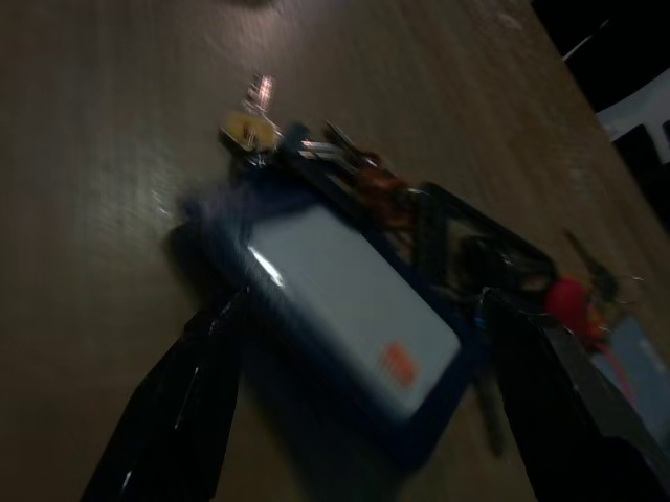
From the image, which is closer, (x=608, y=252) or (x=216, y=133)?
(x=216, y=133)

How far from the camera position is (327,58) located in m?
0.23

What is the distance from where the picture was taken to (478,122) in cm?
29.1

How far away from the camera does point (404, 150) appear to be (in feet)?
0.75

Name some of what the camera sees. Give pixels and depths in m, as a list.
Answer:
- card holder (351,304): 0.138 m

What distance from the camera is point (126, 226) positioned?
0.429ft

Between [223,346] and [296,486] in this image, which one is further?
[296,486]

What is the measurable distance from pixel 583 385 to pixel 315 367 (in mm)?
76

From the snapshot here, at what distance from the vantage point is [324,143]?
192mm

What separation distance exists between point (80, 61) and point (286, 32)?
113 mm

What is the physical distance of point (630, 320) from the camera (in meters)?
0.27

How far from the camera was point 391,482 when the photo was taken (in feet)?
0.45

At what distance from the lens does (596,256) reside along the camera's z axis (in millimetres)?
292

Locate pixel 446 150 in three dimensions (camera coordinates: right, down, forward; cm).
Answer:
(6.8, -6.2, 25.3)

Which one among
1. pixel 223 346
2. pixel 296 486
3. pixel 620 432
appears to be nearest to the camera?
pixel 620 432

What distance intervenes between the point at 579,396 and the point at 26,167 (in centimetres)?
15.1

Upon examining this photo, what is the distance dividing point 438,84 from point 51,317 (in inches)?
10.48

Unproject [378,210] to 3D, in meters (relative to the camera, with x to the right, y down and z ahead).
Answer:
(0.020, -0.019, 0.190)
